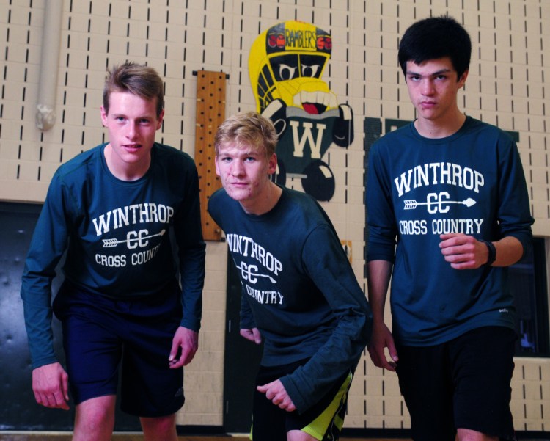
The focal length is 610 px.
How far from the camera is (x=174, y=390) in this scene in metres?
2.41

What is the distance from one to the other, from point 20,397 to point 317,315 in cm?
365

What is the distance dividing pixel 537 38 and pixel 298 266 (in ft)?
17.0

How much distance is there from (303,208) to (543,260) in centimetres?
455

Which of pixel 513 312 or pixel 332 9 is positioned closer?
pixel 513 312

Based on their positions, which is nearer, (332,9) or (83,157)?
(83,157)

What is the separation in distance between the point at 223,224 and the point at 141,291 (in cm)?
42

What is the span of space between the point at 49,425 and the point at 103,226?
3.23 metres

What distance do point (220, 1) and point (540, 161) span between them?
3.39m

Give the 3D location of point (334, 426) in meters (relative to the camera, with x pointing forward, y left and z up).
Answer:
(2.04, -0.20, -0.69)

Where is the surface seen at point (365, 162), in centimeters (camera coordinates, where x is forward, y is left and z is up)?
(561, -83, 53)

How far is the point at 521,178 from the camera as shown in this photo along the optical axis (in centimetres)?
200

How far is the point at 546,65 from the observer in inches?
238

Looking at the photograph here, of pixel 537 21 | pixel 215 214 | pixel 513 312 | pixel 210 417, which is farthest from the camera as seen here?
pixel 537 21

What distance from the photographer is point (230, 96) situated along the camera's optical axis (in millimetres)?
5379

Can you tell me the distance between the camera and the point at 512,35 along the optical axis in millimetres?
6031

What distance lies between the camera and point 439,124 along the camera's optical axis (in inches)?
82.0

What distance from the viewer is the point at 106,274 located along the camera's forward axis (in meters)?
2.28

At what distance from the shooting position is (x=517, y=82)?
19.6 feet

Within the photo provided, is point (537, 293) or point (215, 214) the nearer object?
point (215, 214)

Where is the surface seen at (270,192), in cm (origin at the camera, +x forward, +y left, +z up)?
(210, 2, 10)

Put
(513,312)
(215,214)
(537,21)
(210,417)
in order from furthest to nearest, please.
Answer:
(537,21) → (210,417) → (215,214) → (513,312)

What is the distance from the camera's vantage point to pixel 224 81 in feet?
17.4
